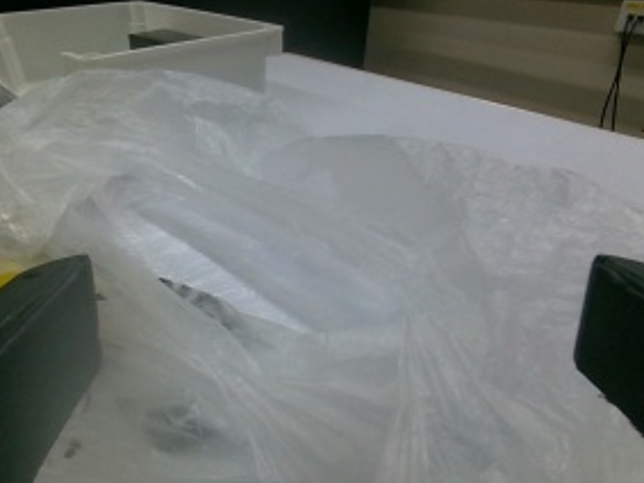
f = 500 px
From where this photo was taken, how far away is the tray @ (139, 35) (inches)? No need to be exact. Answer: about 21in
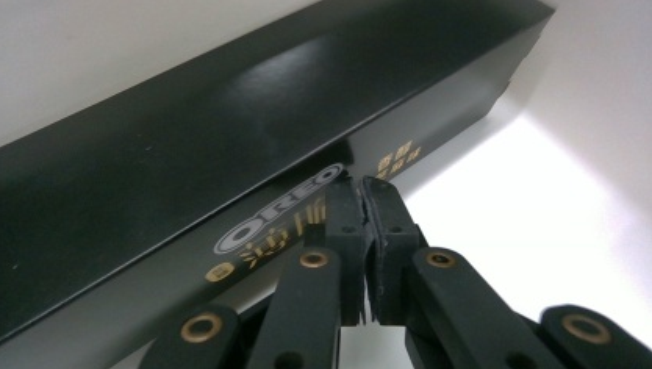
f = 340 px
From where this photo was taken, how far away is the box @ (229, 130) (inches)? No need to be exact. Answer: about 4in
